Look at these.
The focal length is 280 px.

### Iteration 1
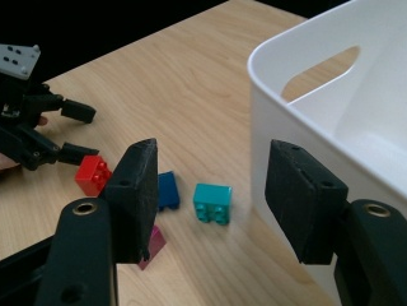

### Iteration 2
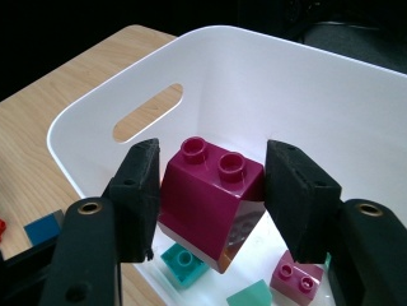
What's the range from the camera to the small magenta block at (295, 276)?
20.8 cm
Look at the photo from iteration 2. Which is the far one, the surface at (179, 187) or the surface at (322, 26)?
The surface at (322, 26)
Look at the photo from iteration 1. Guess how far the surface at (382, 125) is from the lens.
28.0 cm
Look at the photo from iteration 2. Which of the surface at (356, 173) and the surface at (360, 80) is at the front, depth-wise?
The surface at (360, 80)
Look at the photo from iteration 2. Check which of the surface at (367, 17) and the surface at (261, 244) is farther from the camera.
The surface at (367, 17)
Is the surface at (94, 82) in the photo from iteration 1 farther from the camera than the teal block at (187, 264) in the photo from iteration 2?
Yes
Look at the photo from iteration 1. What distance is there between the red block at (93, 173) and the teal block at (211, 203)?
12.4 cm
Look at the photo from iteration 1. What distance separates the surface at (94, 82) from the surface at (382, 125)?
39.6 cm
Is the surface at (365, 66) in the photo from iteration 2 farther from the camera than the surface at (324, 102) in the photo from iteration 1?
No
